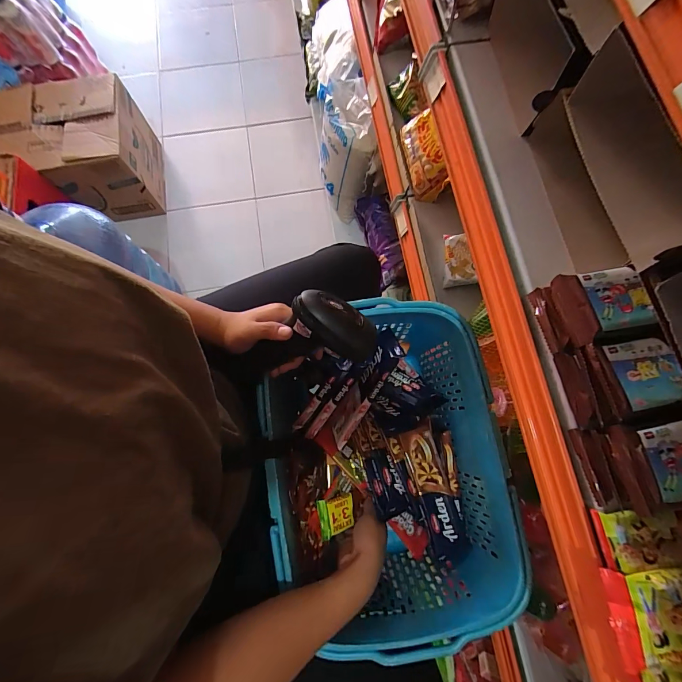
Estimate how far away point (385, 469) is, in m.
0.504
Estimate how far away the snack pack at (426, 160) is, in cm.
59.7
